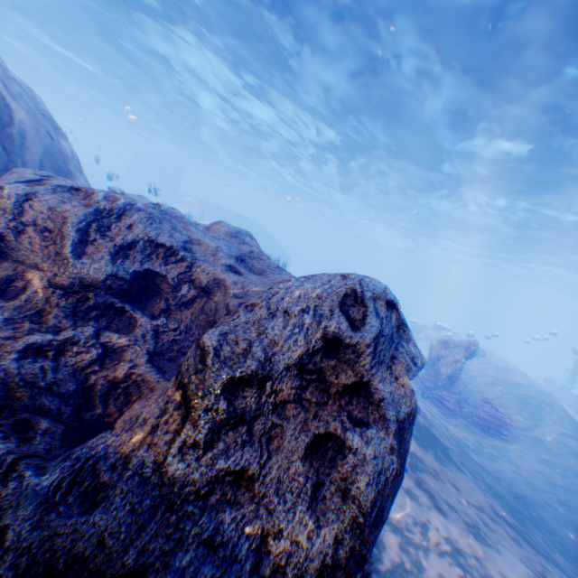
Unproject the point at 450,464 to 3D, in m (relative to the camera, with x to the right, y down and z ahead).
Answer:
(2.99, 3.26, 5.36)

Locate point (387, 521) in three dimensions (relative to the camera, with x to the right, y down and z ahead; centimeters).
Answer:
(121, 284, 353)

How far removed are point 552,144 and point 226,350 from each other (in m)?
18.6

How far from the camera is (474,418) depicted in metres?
10.4

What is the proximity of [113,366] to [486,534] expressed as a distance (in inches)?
208

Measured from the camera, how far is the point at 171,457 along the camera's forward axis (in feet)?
5.03

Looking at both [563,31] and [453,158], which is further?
[453,158]

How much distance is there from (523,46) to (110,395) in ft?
47.9

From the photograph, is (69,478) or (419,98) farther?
(419,98)

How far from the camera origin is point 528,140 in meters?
13.8

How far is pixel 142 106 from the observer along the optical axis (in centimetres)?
2959

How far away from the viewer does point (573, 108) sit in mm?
11141

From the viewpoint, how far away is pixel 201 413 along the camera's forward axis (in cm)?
165

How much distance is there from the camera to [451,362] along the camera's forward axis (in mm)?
12570

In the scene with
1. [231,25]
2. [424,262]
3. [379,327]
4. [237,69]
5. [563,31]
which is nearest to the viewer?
[379,327]

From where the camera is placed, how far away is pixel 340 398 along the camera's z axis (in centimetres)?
202

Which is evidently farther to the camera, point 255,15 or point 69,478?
point 255,15

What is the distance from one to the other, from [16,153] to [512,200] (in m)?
25.9

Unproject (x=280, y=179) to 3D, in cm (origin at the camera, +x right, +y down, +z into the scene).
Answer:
(-114, -1455, 3831)

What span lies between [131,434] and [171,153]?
180 ft

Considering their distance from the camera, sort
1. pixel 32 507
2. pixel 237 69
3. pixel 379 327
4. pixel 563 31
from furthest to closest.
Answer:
pixel 237 69 → pixel 563 31 → pixel 379 327 → pixel 32 507

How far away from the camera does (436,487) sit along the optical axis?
4.43m

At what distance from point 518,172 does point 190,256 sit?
20.6 m
